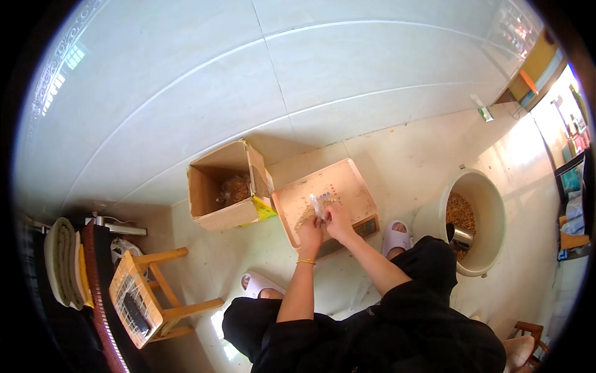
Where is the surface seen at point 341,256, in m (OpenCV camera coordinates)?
(0.145, 0.249, 0.697)

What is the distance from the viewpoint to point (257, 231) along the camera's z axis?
0.791 m

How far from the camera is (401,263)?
1.240 feet

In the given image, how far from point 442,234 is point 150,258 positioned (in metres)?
1.053

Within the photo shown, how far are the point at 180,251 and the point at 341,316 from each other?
2.577ft

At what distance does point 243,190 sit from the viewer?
29.56 inches

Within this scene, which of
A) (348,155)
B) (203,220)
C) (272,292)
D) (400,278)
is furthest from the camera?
(348,155)

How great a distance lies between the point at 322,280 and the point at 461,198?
659mm

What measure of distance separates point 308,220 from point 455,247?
53.7 centimetres

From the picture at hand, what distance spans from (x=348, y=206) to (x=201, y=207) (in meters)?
0.525

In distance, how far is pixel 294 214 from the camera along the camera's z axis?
0.681 m

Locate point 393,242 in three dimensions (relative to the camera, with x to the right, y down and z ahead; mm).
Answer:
(345, 197, 662)

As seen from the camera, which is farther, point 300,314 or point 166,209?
point 166,209

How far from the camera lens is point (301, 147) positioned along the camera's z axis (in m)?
0.842

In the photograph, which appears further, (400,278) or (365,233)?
(365,233)

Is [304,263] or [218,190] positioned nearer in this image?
[304,263]

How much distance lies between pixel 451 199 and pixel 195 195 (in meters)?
0.954

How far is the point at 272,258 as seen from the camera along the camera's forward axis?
0.770m

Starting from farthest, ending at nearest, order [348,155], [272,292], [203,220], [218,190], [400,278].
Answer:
[348,155], [218,190], [272,292], [203,220], [400,278]

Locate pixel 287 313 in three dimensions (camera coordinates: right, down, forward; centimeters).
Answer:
(-3.5, 26.2, 35.2)

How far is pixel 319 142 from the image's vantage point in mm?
816

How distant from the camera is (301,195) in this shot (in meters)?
0.698

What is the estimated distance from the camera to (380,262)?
0.385m
